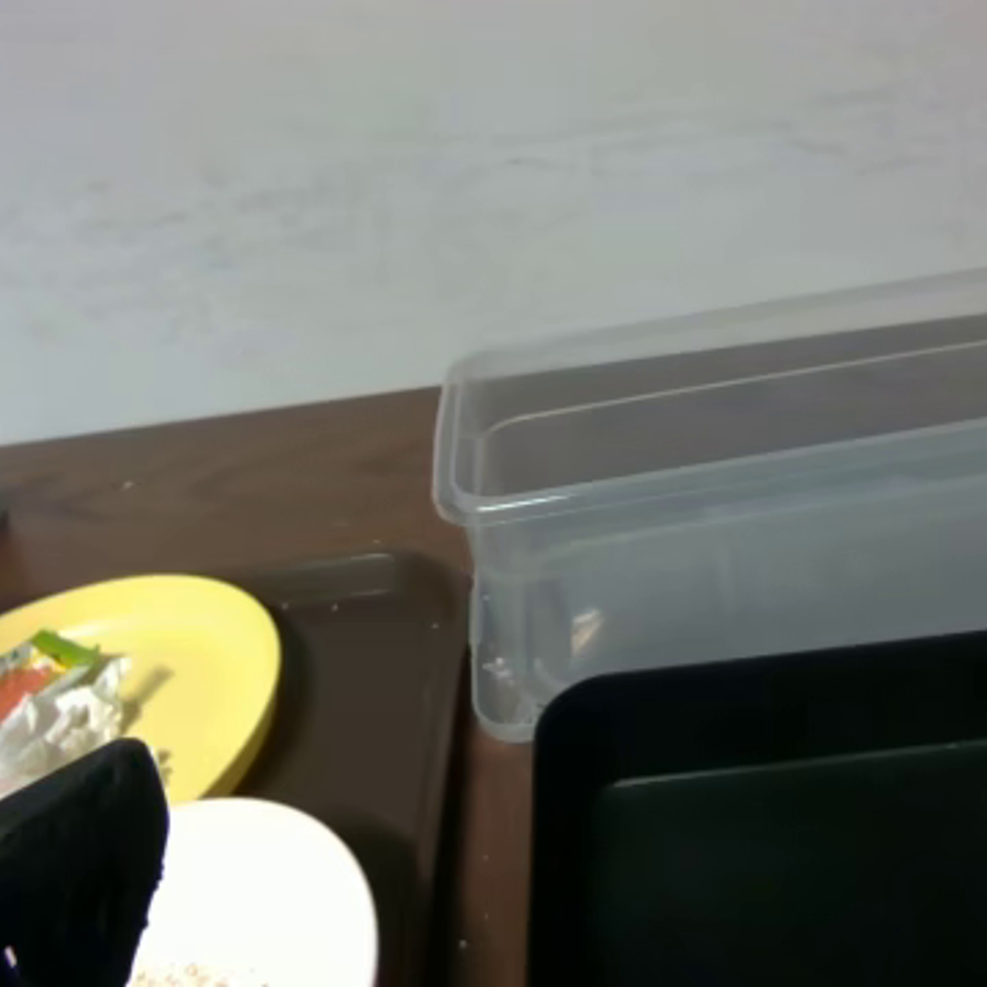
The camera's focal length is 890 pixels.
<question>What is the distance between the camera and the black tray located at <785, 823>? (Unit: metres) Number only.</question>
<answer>0.282</answer>
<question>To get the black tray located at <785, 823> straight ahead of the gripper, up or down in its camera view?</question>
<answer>down</answer>
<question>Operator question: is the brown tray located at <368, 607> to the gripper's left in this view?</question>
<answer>yes</answer>
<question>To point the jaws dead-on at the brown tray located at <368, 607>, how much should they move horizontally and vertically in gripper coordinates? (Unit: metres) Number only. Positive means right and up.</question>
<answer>[-0.101, -0.148]</answer>
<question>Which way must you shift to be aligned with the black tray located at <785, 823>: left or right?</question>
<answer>right</answer>
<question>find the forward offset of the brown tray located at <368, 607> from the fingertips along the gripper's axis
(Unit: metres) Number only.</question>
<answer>0.278</answer>
